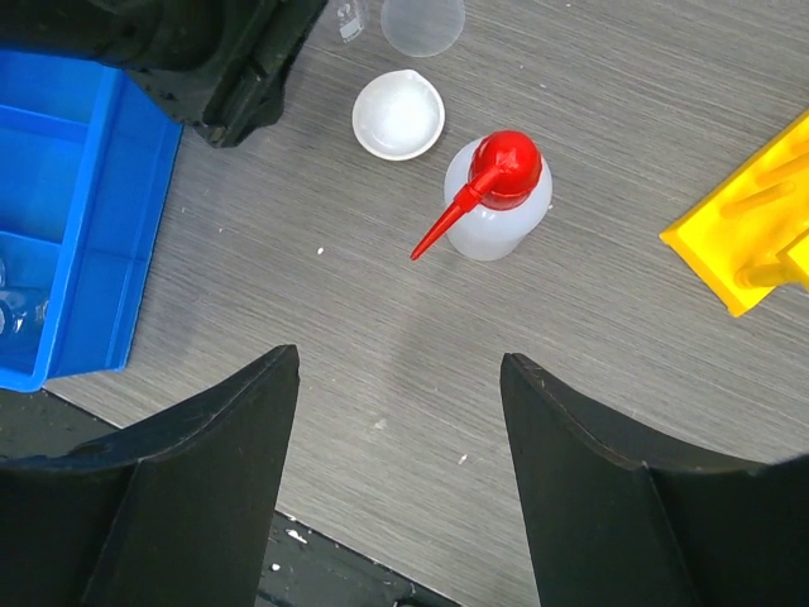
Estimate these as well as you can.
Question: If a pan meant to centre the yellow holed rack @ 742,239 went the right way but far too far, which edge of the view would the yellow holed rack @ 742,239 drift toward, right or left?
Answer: left

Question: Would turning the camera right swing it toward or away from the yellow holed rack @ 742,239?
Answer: toward

